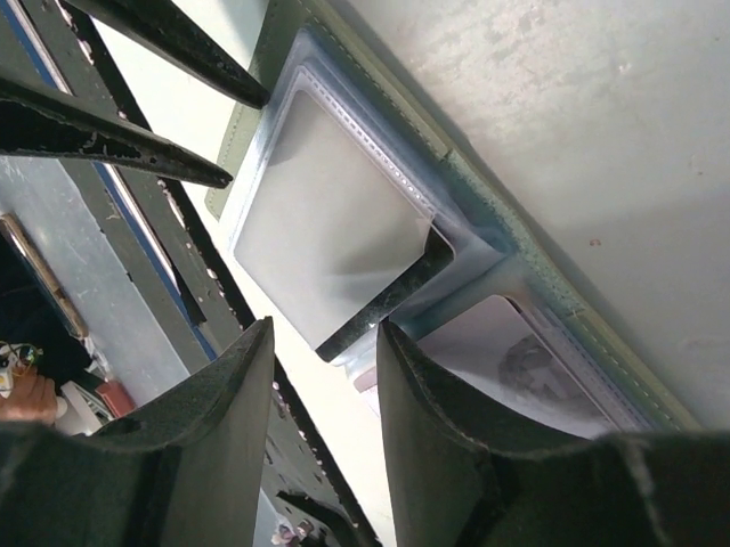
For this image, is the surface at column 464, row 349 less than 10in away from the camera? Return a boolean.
True
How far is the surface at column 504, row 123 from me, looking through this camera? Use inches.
Maybe 3.9in.
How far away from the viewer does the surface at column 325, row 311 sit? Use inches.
It's roughly 6.3in from the lens.
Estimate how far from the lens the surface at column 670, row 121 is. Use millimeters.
It's about 82mm away.
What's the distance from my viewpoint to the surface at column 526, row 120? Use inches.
Approximately 3.8in.
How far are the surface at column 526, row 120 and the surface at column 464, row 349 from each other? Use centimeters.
About 5.8cm.
